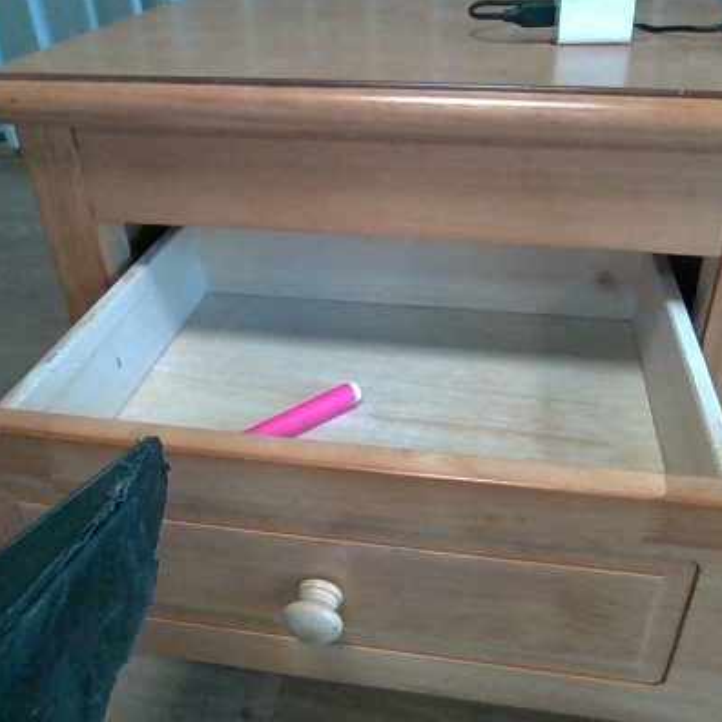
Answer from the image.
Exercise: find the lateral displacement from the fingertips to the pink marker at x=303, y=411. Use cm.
6.3 cm to the left
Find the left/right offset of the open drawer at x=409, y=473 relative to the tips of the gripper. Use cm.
0.2 cm to the left
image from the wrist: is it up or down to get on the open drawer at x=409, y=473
down
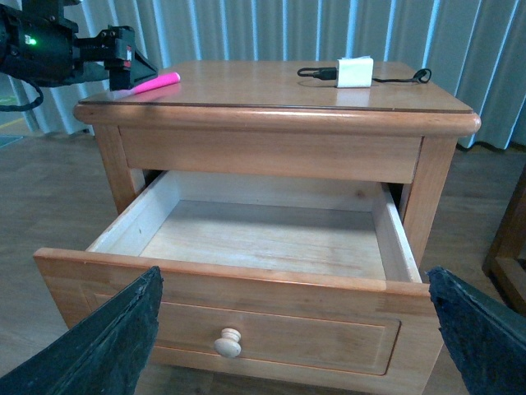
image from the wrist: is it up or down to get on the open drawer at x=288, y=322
down
